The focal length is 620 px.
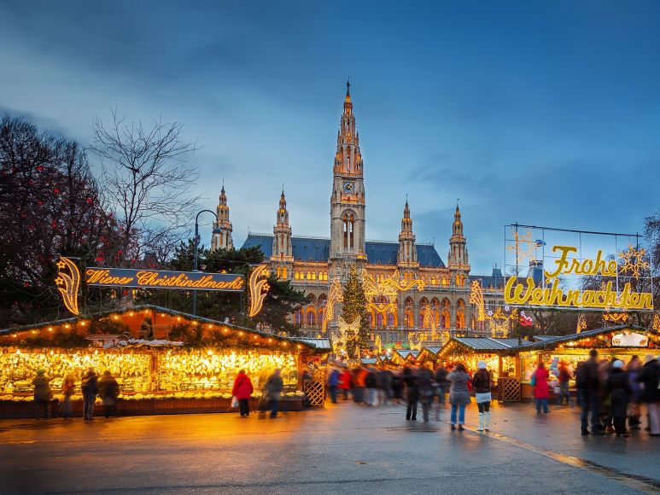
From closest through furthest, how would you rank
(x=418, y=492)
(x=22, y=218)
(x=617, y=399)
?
(x=418, y=492) → (x=617, y=399) → (x=22, y=218)

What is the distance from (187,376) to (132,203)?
27.4 feet

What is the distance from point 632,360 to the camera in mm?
14987

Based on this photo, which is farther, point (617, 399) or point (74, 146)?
point (74, 146)

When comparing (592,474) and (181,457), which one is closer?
(592,474)

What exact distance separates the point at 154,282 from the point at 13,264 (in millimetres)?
11929

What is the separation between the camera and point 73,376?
19521 mm

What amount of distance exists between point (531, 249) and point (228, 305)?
19954 millimetres

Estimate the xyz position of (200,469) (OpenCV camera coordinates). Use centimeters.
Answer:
(-208, 357, 992)

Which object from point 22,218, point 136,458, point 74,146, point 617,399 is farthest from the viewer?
point 74,146

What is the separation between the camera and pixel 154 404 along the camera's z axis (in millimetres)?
20160

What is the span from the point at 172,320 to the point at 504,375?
1410 centimetres

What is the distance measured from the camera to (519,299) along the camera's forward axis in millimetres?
27869

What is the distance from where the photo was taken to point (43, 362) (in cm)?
1999

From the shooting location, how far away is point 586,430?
13.5m

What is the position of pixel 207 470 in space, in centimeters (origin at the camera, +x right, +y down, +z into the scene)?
(-196, 356, 984)

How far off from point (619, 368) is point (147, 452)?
10.1 meters

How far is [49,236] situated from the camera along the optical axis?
27900 millimetres

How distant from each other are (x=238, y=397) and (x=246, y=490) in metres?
10.7

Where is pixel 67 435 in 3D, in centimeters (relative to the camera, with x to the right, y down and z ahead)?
(-616, 441, 1448)

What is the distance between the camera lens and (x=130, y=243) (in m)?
31.6

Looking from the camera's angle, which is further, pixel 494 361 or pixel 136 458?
pixel 494 361

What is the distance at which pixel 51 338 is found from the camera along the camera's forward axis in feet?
65.1
